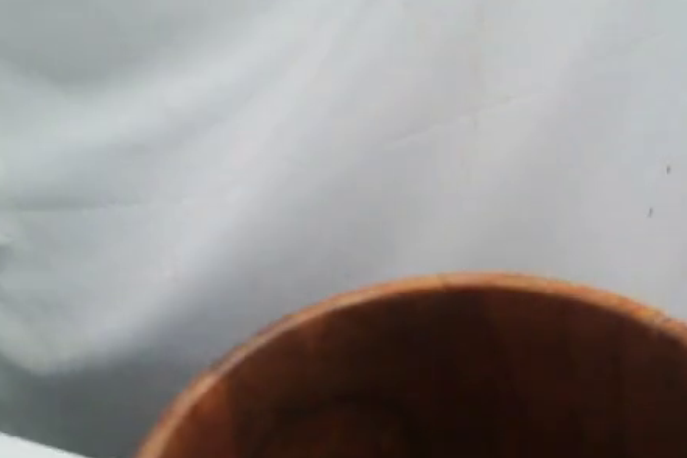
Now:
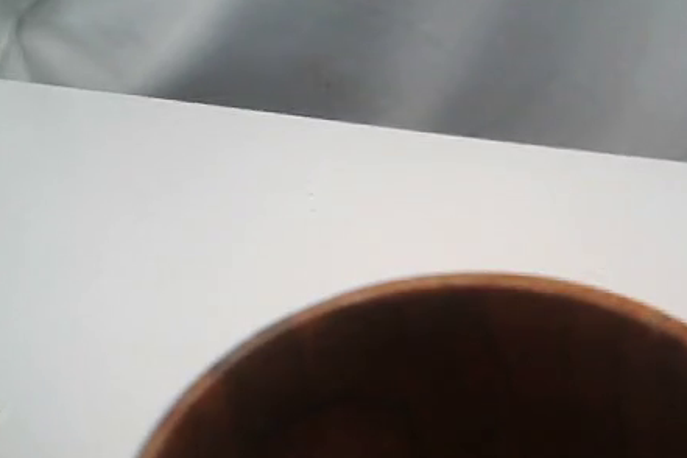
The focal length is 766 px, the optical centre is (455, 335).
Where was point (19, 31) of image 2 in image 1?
out of view
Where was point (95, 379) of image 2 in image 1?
out of view
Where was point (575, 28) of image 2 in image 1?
hidden
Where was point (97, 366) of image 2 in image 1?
out of view
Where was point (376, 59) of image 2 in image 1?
hidden
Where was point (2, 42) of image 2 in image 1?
out of view
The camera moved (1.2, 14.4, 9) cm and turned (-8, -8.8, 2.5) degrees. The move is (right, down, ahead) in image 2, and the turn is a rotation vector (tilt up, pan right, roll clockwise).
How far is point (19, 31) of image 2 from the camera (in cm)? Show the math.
Match in image 1: out of view, so can't triangulate
Depth by eye ≈ 73.5 cm
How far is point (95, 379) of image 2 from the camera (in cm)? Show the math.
Match in image 1: out of view, so can't triangulate
Depth by eye ≈ 22.9 cm
